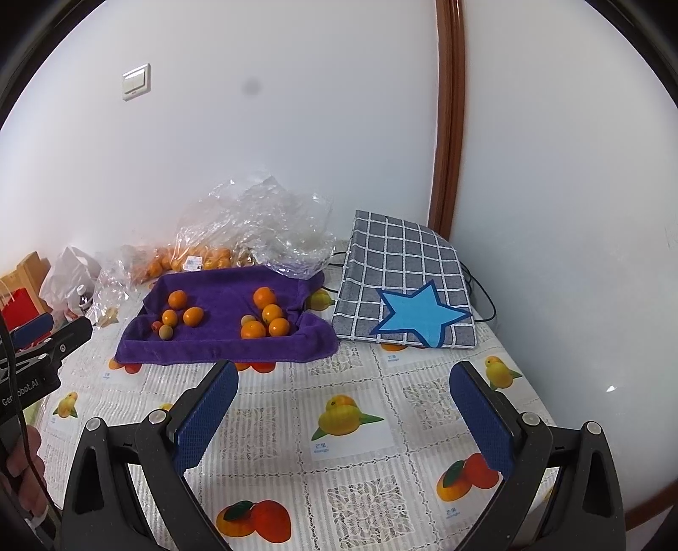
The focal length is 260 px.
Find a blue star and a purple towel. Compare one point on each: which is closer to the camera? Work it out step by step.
Blue star: at (420, 313), depth ~ 42.1 cm
Purple towel: at (222, 293), depth ~ 48.8 cm
Compare the depths: 42.1 < 48.8
Answer: blue star
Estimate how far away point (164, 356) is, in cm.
33.3
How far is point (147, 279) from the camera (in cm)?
51.8
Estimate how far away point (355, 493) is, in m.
0.215
